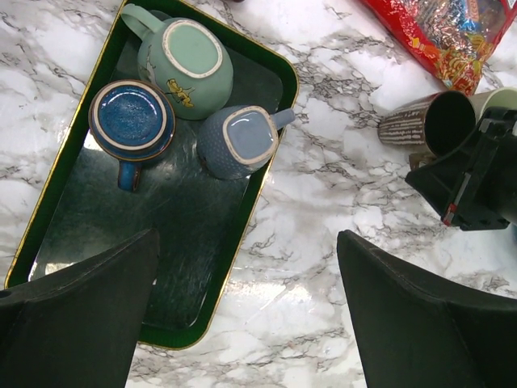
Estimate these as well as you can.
Q: Of two statements, 'the blue mug at (132, 120) is left of the centre' and 'the blue mug at (132, 120) is right of the centre', which is false, the first or the second?
A: the second
Q: Suppose a coordinate system puts the grey-blue textured mug at (237, 139) at a higher x than the blue mug at (132, 120). Toward which image side, left or right, does x increase?
A: right
Q: Should the camera pan right to bring the dark green tray at (83, 216) to the centre of the shot?
A: no
Q: Does moving the dark green tray at (83, 216) to the image centre require increasing its x-coordinate?
A: yes
